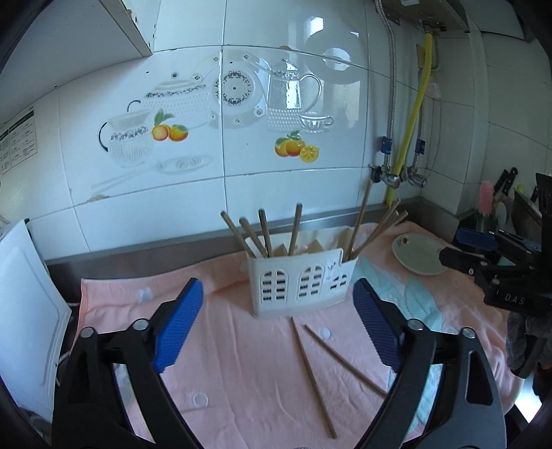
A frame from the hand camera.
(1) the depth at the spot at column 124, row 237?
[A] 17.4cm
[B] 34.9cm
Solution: B
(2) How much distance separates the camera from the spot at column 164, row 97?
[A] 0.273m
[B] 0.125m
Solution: A
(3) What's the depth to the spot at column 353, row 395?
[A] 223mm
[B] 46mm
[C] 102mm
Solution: A
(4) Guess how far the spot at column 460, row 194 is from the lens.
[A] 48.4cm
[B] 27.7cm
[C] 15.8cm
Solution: A
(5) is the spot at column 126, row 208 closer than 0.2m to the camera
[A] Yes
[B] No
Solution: B
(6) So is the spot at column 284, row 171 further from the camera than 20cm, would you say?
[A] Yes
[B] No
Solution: A
